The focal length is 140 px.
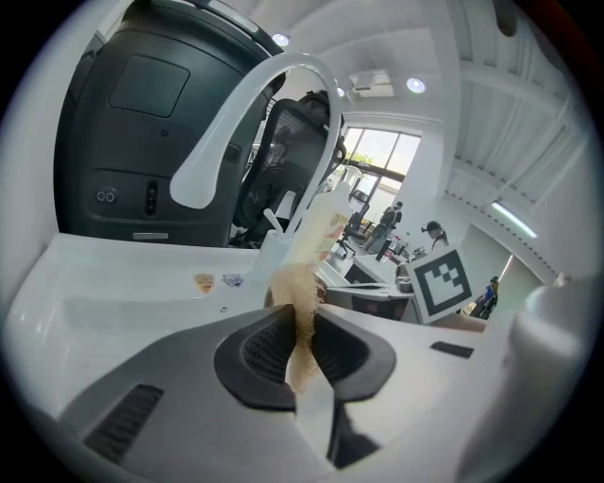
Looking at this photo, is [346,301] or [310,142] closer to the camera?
[346,301]

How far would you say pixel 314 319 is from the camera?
90 millimetres

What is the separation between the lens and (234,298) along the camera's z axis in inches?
9.44

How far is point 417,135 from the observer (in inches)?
128.69

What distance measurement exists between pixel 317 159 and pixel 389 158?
5076mm

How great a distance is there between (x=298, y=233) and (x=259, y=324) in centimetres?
27.7

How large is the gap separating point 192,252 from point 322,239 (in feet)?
0.901

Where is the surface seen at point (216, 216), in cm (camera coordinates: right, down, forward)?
(-26.5, -6.3, 41.4)

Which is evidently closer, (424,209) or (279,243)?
(279,243)

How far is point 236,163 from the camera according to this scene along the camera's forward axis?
378 millimetres

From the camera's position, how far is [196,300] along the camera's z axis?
0.632 ft

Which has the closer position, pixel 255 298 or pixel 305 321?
pixel 305 321

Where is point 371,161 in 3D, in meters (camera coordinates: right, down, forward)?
(2.659, -2.768, 4.601)

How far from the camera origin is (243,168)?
42.0cm

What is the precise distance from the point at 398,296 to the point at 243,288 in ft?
0.855

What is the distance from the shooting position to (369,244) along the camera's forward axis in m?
3.063

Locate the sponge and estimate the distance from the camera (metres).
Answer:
[300, 303], 0.096 metres

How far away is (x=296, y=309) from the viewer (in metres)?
0.096
